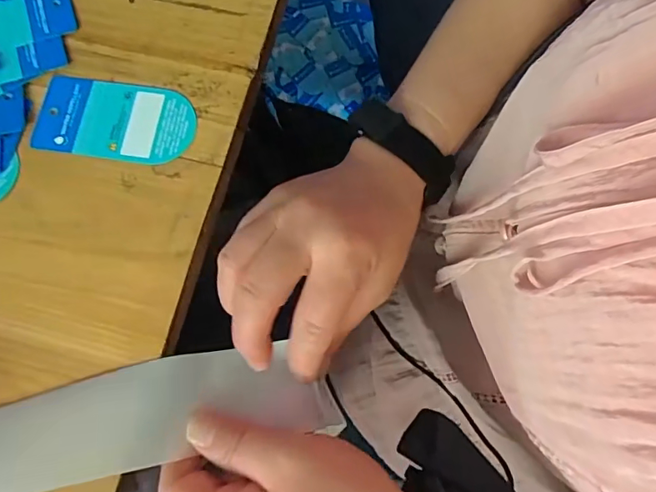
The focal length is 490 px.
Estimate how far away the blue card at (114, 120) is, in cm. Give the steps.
Endpoints: (39, 109), (196, 132)
True span ≈ 9.4 cm
Span in pixels = √((196 - 39)² + (132 - 109)²) = 159 px
Distance = focal length × true span / span in pixels = 490 × 9.4 / 159 = 29.0 cm
